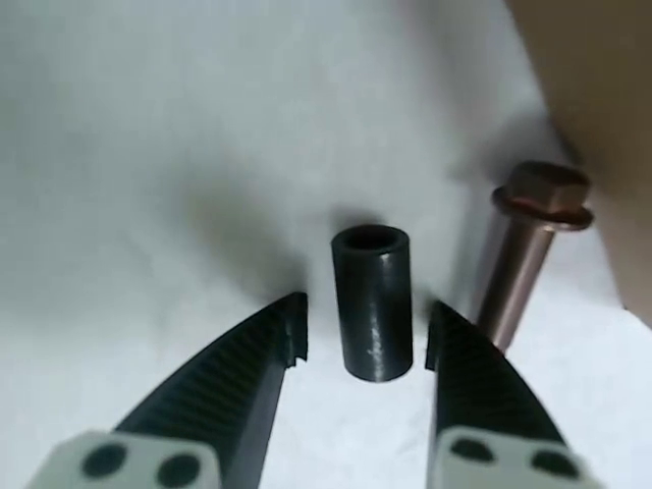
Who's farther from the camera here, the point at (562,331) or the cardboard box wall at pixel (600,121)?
The point at (562,331).
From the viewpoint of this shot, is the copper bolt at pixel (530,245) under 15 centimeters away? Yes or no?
Yes.
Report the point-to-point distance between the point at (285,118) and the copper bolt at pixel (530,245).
6.4 centimeters.
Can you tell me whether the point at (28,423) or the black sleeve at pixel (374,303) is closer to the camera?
The black sleeve at pixel (374,303).
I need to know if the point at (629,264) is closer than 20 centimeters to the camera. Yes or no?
Yes.
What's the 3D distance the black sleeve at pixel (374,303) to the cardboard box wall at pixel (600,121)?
6.2 centimeters.
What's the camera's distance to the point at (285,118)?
10.4 centimeters.
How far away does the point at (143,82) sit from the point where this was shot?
10.1 centimeters.
